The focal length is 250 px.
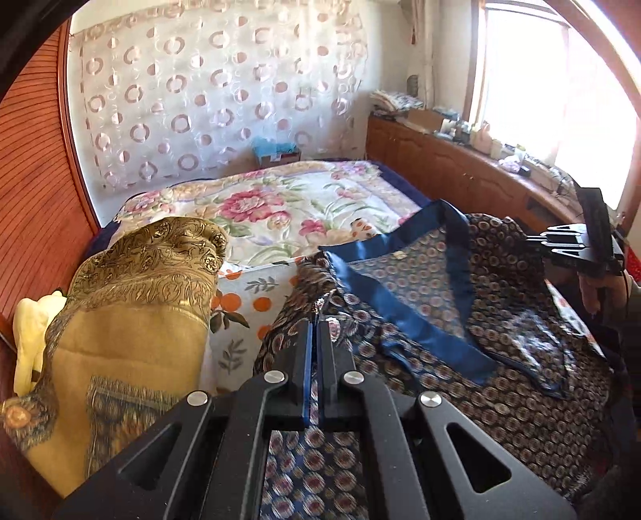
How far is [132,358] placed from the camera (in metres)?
0.133

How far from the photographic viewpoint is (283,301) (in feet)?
0.947

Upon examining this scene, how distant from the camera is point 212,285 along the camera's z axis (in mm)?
217

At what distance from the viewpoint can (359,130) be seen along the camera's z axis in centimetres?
212.0

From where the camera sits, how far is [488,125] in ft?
4.162

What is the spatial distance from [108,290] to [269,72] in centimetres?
208.8

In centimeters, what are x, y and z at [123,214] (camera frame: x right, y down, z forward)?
(-94.5, -27.7, 93.7)

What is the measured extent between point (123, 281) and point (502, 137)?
7.393 ft

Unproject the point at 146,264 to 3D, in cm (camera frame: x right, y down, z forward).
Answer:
(-16.4, -0.5, 20.2)

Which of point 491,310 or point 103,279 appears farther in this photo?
point 491,310

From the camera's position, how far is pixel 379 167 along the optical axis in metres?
1.518

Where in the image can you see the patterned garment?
[501,401]

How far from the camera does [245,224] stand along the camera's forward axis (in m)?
0.908

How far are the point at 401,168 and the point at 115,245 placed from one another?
2.155 meters

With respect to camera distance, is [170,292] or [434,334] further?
[434,334]

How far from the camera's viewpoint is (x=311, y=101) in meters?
1.782

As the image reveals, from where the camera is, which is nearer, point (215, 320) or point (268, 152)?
point (215, 320)

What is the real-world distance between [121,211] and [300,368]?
4.492 ft
